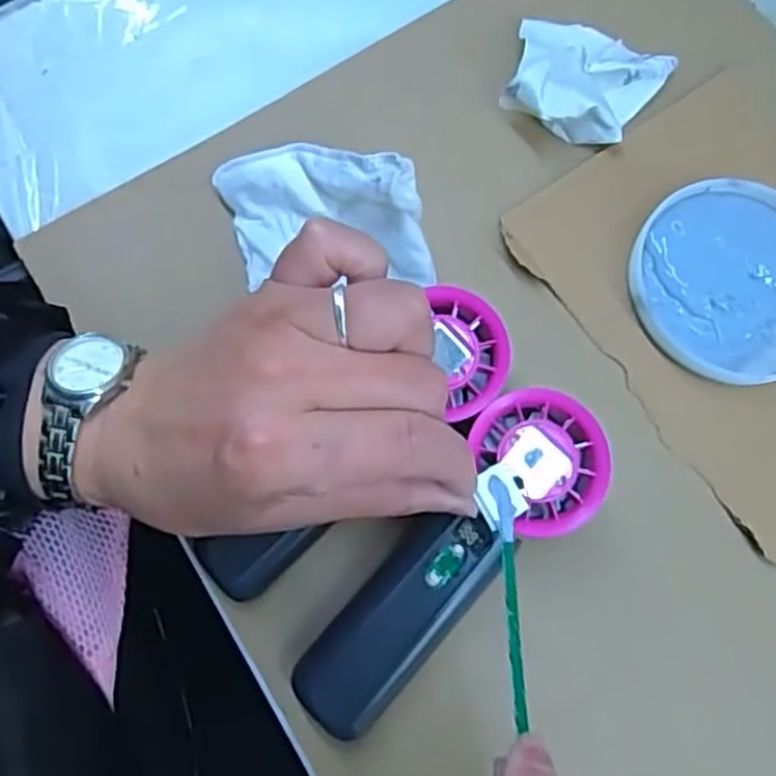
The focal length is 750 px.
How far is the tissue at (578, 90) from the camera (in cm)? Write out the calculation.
Opposite edges: (518, 29), (667, 80)
Actual size: about 8.3 cm
Apparent size = sqrt((667 - 518)^2 + (80 - 29)^2) = 157 px
Depth = focal length * actual size / apparent size = 750 * 8.3 / 157 = 39.6 cm
